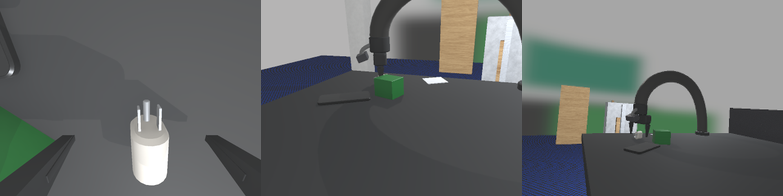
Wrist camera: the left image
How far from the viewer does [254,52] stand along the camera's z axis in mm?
87

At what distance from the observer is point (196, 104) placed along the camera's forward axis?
0.100 m

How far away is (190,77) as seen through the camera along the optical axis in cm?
9.3

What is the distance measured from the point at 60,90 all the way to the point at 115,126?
0.052m

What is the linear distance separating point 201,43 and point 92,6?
0.076m

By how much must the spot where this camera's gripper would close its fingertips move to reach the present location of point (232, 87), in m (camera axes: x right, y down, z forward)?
(0.072, -0.037, 0.007)

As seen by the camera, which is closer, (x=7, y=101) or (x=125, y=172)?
(x=7, y=101)

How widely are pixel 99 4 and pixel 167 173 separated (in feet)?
0.502

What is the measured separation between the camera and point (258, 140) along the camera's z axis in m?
0.112

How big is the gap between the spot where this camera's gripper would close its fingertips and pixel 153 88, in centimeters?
3.8

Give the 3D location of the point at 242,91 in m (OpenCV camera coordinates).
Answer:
(0.088, -0.005, 0.097)

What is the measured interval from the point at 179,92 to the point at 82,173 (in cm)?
12.0

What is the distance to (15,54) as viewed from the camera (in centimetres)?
8.3

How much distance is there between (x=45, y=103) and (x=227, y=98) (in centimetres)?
14.6

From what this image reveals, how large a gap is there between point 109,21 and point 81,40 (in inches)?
0.90

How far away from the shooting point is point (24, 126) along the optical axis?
3.88 inches

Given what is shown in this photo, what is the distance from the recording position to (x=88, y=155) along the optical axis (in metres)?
0.115

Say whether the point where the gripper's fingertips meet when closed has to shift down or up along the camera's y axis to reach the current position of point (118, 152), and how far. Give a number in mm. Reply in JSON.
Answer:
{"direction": "down", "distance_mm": 22}

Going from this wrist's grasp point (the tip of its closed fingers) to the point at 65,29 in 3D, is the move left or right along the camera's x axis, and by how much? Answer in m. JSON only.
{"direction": "left", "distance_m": 0.051}

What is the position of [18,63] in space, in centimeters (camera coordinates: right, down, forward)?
(-7.8, -2.4, 8.5)

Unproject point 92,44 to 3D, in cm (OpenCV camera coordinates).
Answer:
(-2.6, -3.7, 8.4)

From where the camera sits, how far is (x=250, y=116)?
0.341 ft

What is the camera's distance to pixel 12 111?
9.9 centimetres
